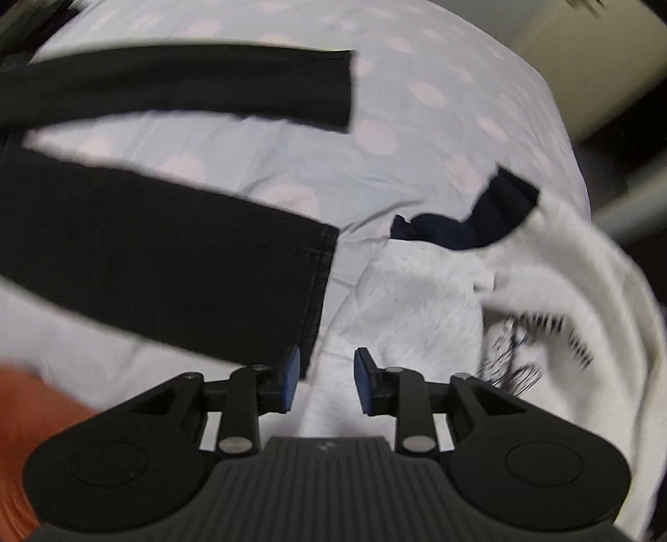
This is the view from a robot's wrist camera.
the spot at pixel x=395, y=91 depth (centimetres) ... 48.1
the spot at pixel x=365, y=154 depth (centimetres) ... 41.8
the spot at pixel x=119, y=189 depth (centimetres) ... 30.8
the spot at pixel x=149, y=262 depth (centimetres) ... 30.3
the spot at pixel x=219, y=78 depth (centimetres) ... 38.9
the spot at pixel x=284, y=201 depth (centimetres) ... 36.7
